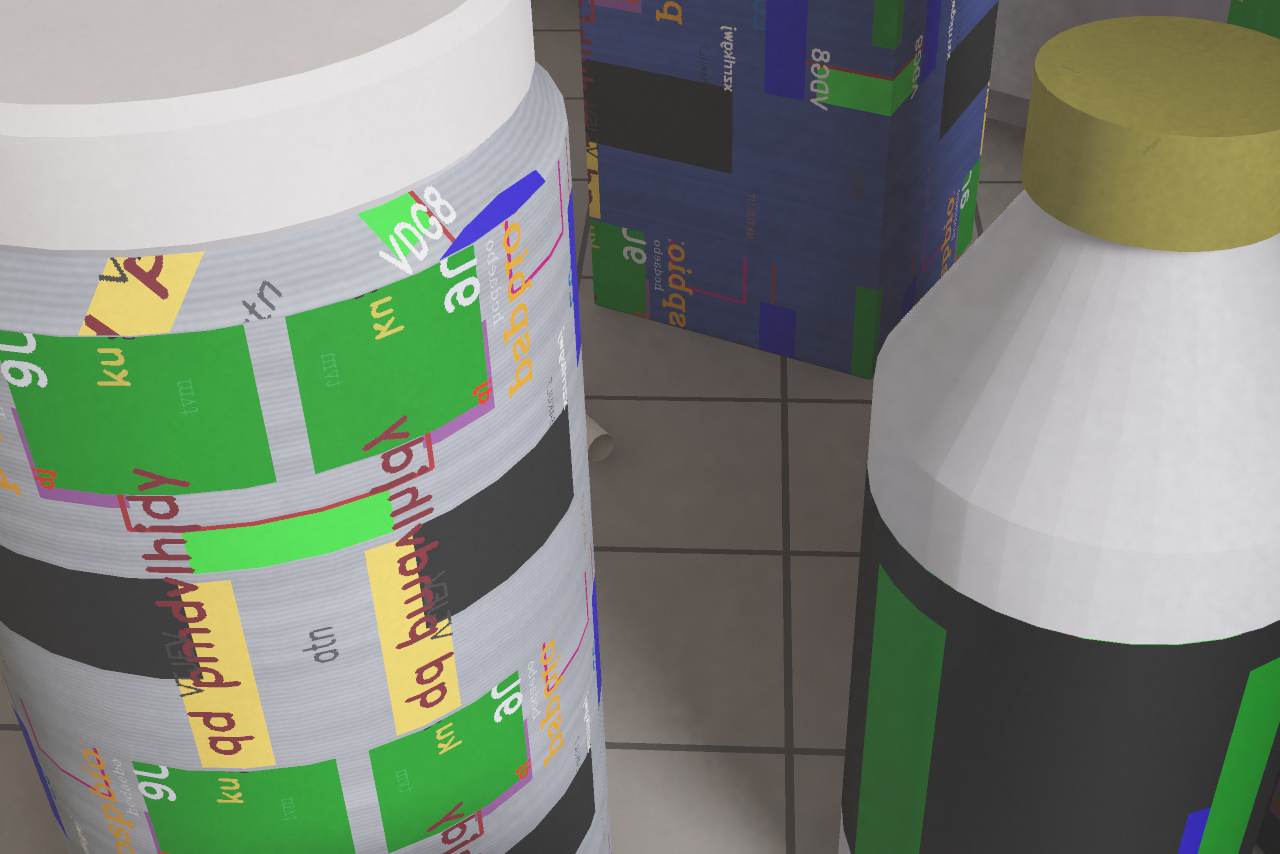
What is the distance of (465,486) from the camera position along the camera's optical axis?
167 mm

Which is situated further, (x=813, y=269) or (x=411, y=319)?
(x=813, y=269)

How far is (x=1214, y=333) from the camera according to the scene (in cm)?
16.7

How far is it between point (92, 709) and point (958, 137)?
25.4 cm

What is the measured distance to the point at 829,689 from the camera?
0.929ft

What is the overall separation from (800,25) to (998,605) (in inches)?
6.64

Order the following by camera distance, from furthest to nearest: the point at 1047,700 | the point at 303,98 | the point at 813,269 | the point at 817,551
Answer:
the point at 813,269, the point at 817,551, the point at 1047,700, the point at 303,98

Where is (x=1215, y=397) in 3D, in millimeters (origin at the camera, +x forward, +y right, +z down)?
(168, 61, -3)

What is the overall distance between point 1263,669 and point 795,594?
126 mm

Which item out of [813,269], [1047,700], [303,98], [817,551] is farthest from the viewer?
[813,269]

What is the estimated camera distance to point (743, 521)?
0.320 metres

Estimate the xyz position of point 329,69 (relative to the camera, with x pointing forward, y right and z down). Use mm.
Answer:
(139, -27, -31)

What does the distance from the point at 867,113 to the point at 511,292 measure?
0.578 feet

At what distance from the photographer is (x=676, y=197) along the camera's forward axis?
355mm

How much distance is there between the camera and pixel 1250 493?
169mm

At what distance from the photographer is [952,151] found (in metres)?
0.366

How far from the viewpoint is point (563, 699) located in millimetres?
202

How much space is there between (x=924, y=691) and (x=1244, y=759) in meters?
0.039

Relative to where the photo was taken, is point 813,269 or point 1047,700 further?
point 813,269

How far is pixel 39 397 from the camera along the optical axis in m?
0.147

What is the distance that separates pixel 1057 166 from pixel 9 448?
0.109 m

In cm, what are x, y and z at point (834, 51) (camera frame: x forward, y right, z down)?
(31.6, 3.9, -7.5)

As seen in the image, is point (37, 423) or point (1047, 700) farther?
point (1047, 700)
